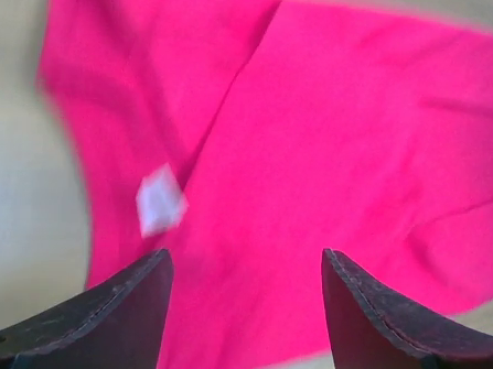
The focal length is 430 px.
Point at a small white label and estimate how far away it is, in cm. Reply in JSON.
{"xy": [161, 198], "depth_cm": 24.9}
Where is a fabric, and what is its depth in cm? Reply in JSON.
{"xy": [426, 149], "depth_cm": 38.1}
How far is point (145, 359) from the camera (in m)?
0.117
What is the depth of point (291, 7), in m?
0.308
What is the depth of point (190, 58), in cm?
26.1
